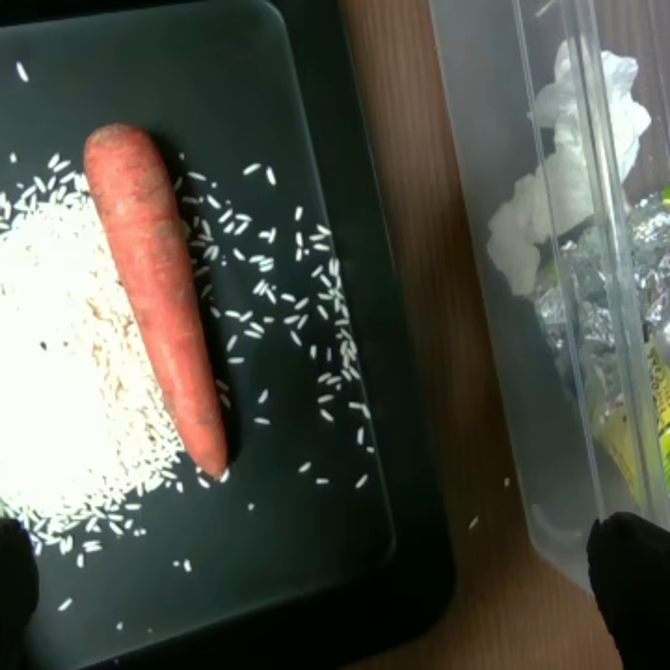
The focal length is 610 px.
Operator: Find the depth of the black tray.
1. 0.183 meters
2. 0.126 meters
3. 0.267 meters
4. 0.087 meters
Robot: 3
Operator: real length of the carrot?
1. 0.074 meters
2. 0.137 meters
Robot: 2
Operator: Edge to edge, how wide is the carrot?
1. 0.023 meters
2. 0.011 meters
3. 0.005 meters
Robot: 1
Operator: What's the 3D distance the carrot at (123, 164) to the black tray at (317, 585)?
1. 0.192 meters
2. 0.120 meters
Robot: 1
Operator: Find the distance between the carrot and the camera.
1. 0.354 meters
2. 0.215 meters
3. 0.131 meters
4. 0.583 meters
Robot: 2
